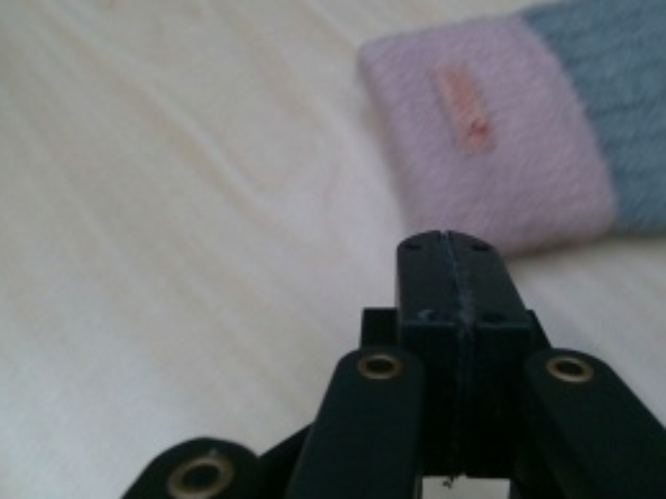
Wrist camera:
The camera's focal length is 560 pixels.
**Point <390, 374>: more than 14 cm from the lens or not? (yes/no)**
no

